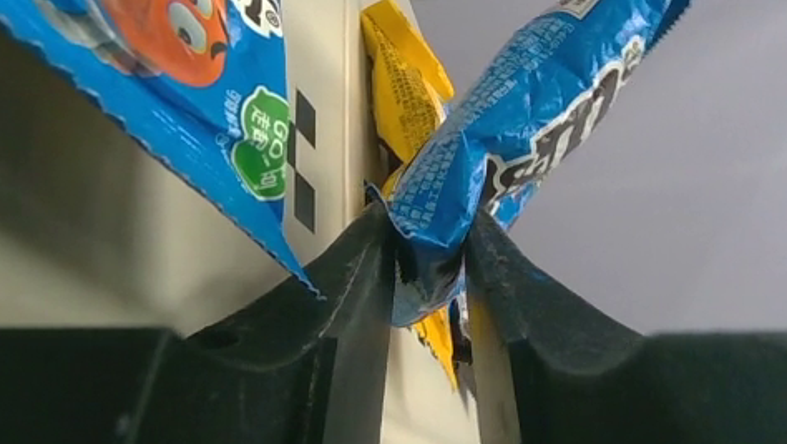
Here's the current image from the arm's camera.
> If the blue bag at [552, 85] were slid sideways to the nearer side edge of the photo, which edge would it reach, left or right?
right
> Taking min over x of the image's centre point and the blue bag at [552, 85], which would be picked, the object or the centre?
the centre
